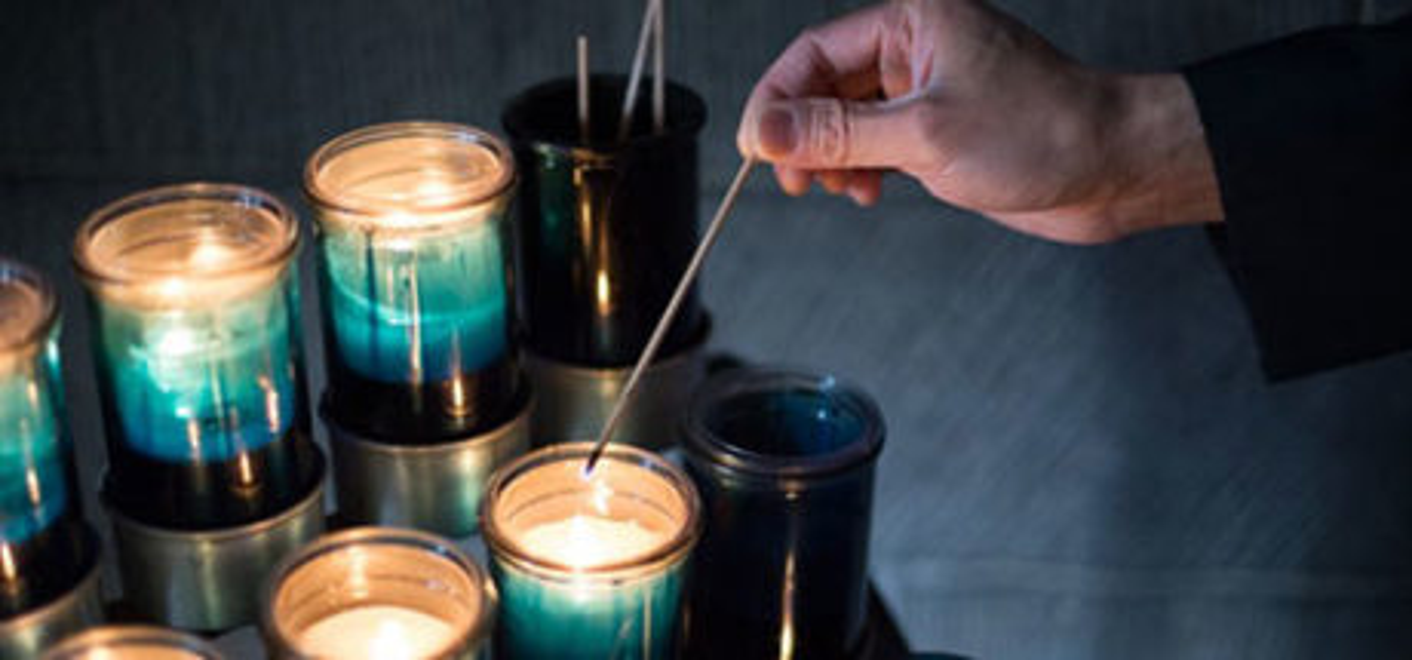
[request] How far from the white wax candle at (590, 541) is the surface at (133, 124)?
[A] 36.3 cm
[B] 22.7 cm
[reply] A
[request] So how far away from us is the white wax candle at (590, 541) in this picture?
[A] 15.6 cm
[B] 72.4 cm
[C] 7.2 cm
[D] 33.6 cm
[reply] B
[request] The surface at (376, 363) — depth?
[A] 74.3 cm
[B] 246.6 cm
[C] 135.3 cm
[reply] A
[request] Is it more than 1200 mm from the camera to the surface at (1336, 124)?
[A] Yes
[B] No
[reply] B
